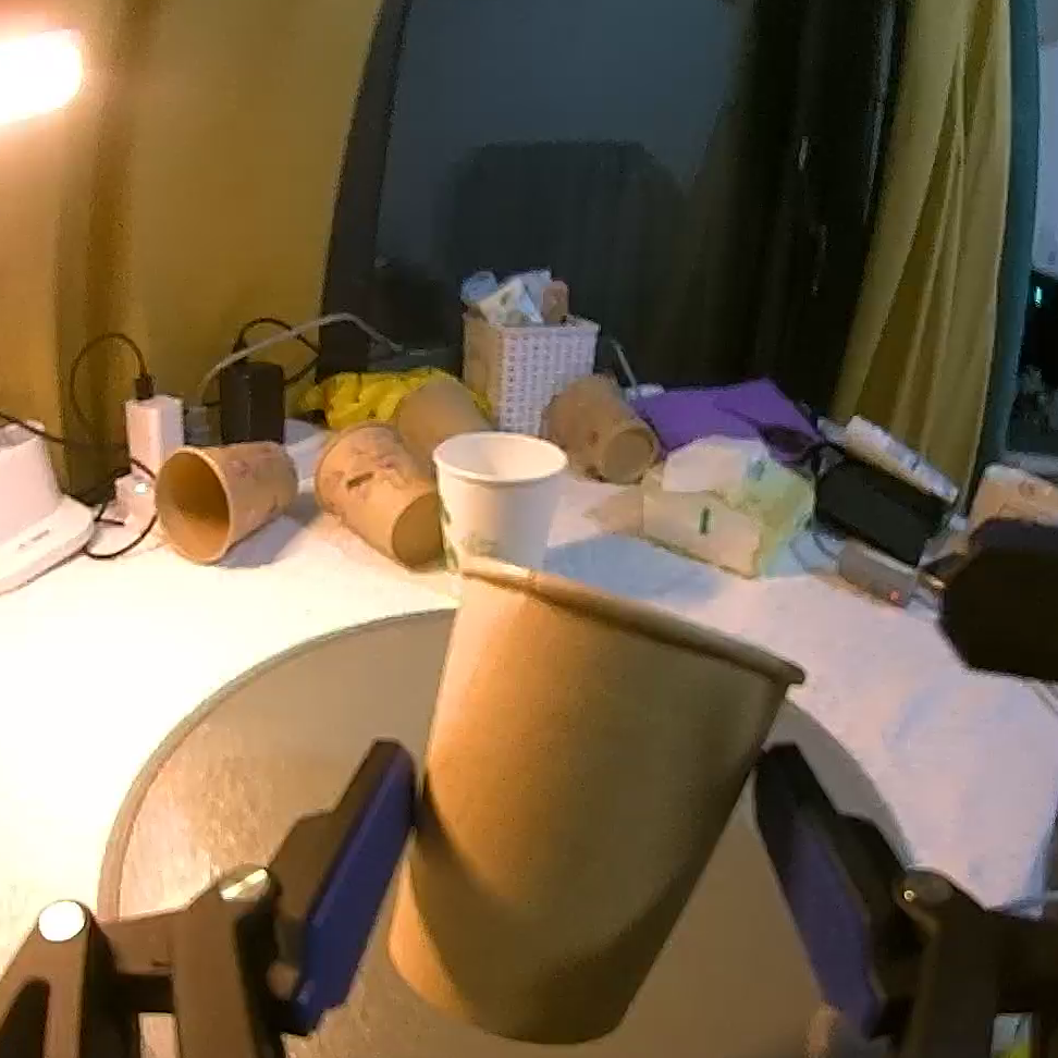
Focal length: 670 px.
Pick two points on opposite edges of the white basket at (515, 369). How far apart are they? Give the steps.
True span ≈ 10.4 cm
Opposite edges: (463, 374), (579, 377)
Span in the image = sqrt((579 - 463)^2 + (377 - 374)^2) = 116 px
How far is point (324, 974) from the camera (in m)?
0.069
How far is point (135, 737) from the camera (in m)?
0.238
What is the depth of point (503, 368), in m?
0.537
